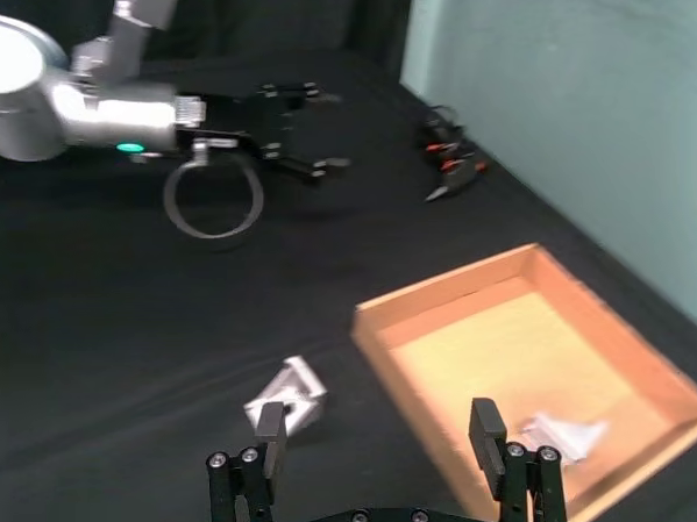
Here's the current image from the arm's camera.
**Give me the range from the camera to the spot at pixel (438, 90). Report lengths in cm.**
112

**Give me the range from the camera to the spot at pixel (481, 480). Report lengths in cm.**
28

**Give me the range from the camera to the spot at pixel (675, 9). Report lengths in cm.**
64

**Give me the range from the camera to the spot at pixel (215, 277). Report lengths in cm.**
42

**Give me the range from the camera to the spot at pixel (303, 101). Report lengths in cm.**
43

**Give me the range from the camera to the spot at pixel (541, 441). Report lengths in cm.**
33

